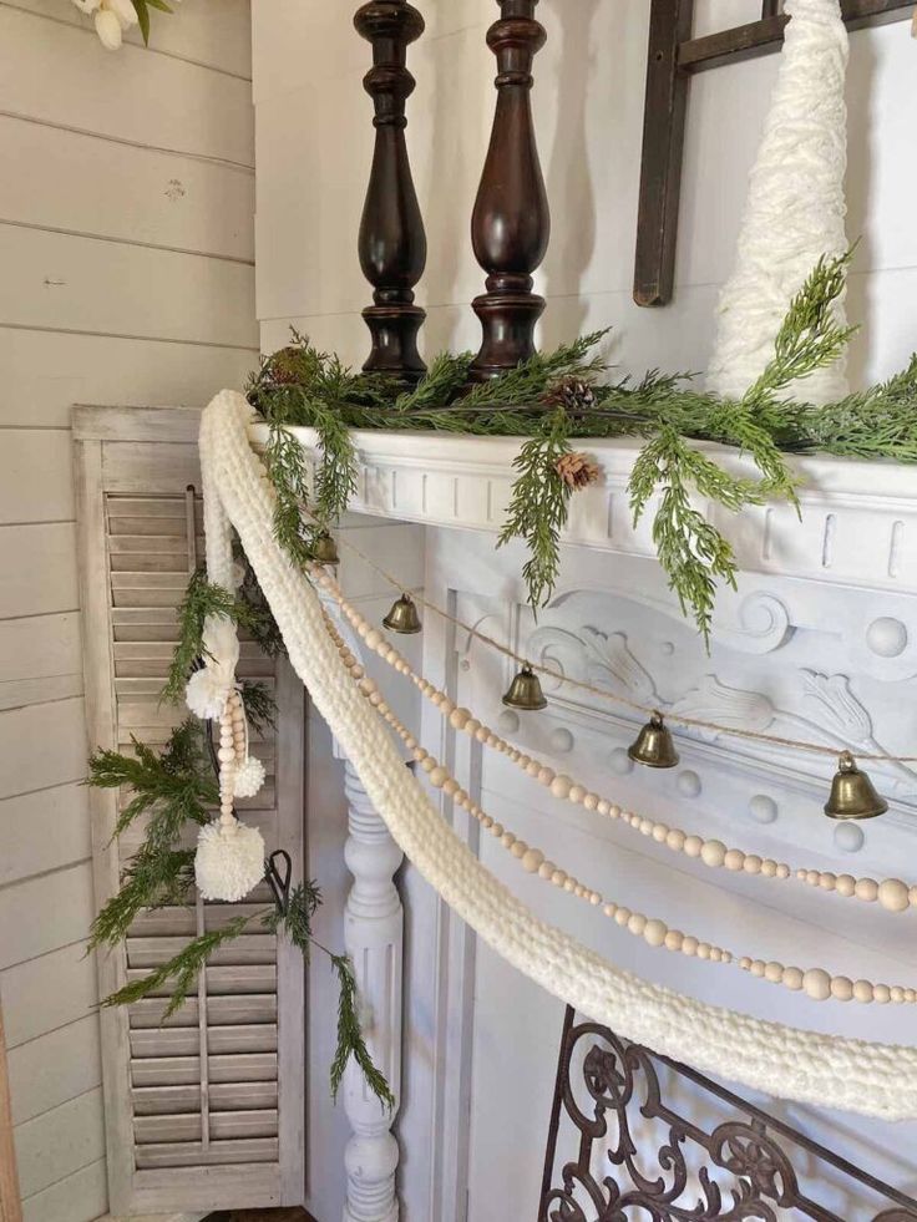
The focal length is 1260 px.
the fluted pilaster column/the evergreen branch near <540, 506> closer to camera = evergreen branch
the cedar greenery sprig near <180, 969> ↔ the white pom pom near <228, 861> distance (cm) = 18
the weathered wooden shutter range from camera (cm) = 167
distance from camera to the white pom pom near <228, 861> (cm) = 142
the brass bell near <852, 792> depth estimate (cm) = 100
